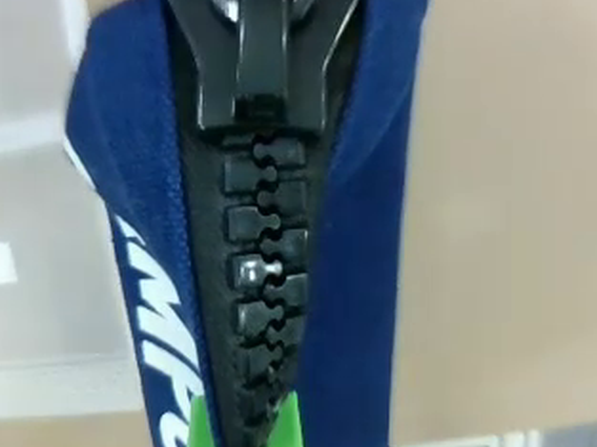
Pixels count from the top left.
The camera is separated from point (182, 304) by 10.9 centimeters.
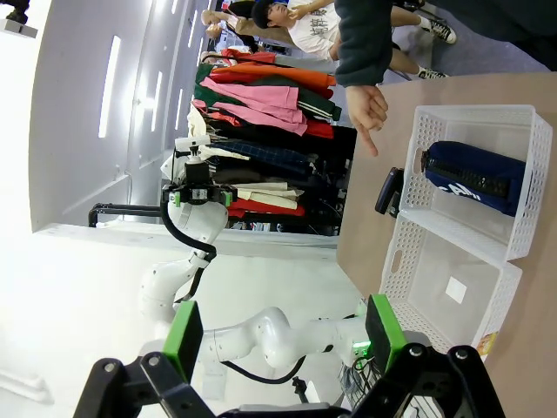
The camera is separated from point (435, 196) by 59.1 centimeters.
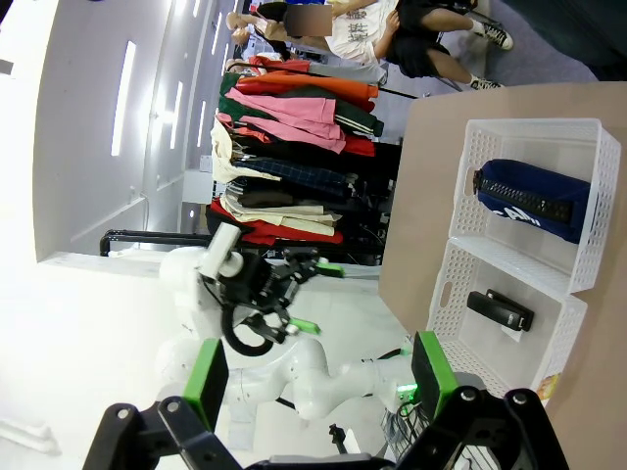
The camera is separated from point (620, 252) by 31.8 centimeters.
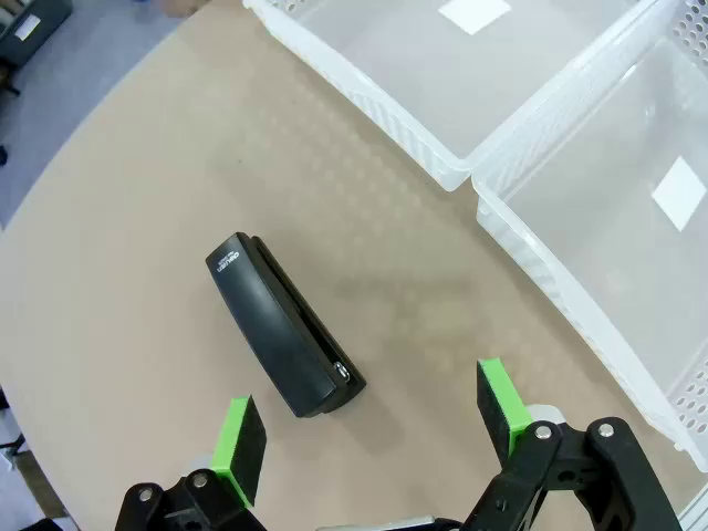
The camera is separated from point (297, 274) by 25.5 centimeters.
